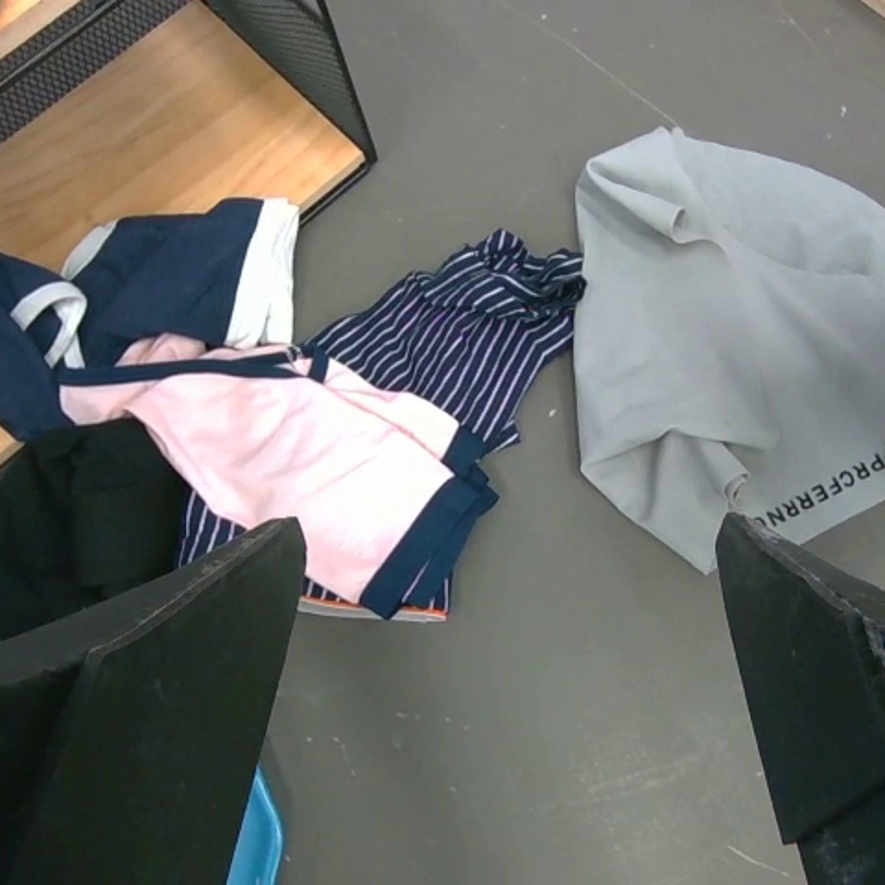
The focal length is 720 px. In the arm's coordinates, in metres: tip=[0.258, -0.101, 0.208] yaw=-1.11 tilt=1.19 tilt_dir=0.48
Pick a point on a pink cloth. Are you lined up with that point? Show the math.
Pink cloth: pixel (338, 452)
Where the gripper would land if lowered vertically: (531, 617)
Offset right in the picture ~ -0.085 m
Offset up in the picture ~ 0.069 m
Picture right, in the arm's axes = (cos(yaw), sin(yaw)) = (cos(-1.11), sin(-1.11)) = (0.445, -0.896)
Picture up, in the arm's axes = (-sin(yaw), cos(yaw)) = (0.896, 0.445)
Move = offset right * picture right + offset up * picture up = -0.085 * (0.445, -0.896) + 0.069 * (0.896, 0.445) = (0.024, 0.107) m
New position = tip + move = (0.258, -0.101) + (0.024, 0.107) = (0.282, 0.006) m
Distance to move = sqrt(0.024**2 + 0.107**2) = 0.110 m
Lined up (within 0.02 m)? 0.110 >= 0.02, so no
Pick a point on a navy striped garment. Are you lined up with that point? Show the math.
Navy striped garment: pixel (461, 336)
Where the gripper would land if lowered vertically: (531, 617)
Offset right in the picture ~ -0.031 m
Offset up in the picture ~ 0.128 m
Picture right, in the arm's axes = (cos(yaw), sin(yaw)) = (cos(-1.11), sin(-1.11)) = (0.445, -0.896)
Picture up, in the arm's axes = (-sin(yaw), cos(yaw)) = (0.896, 0.445)
Move = offset right * picture right + offset up * picture up = -0.031 * (0.445, -0.896) + 0.128 * (0.896, 0.445) = (0.101, 0.085) m
New position = tip + move = (0.258, -0.101) + (0.101, 0.085) = (0.359, -0.016) m
Distance to move = sqrt(0.101**2 + 0.085**2) = 0.132 m
Lined up (within 0.02 m)? 0.132 >= 0.02, so no
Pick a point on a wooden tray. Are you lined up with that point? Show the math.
Wooden tray: pixel (187, 124)
Where the gripper would land if lowered vertically: (531, 617)
Offset right in the picture ~ -0.187 m
Offset up in the picture ~ 0.264 m
Picture right, in the arm's axes = (cos(yaw), sin(yaw)) = (cos(-1.11), sin(-1.11)) = (0.445, -0.896)
Picture up, in the arm's axes = (-sin(yaw), cos(yaw)) = (0.896, 0.445)
Move = offset right * picture right + offset up * picture up = -0.187 * (0.445, -0.896) + 0.264 * (0.896, 0.445) = (0.153, 0.285) m
New position = tip + move = (0.258, -0.101) + (0.153, 0.285) = (0.411, 0.184) m
Distance to move = sqrt(0.153**2 + 0.285**2) = 0.323 m
Lined up (within 0.02 m)? 0.323 >= 0.02, so no
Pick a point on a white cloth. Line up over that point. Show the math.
White cloth: pixel (747, 358)
Where the gripper would land if lowered vertically: (531, 617)
Offset right in the picture ~ 0.109 m
Offset up in the picture ~ 0.126 m
Picture right, in the arm's axes = (cos(yaw), sin(yaw)) = (cos(-1.11), sin(-1.11)) = (0.445, -0.896)
Picture up, in the arm's axes = (-sin(yaw), cos(yaw)) = (0.896, 0.445)
Move = offset right * picture right + offset up * picture up = 0.109 * (0.445, -0.896) + 0.126 * (0.896, 0.445) = (0.161, -0.042) m
New position = tip + move = (0.258, -0.101) + (0.161, -0.042) = (0.419, -0.143) m
Distance to move = sqrt(0.161**2 + (-0.042)**2) = 0.166 m
Lined up already (within 0.02 m)? 0.166 >= 0.02, so no
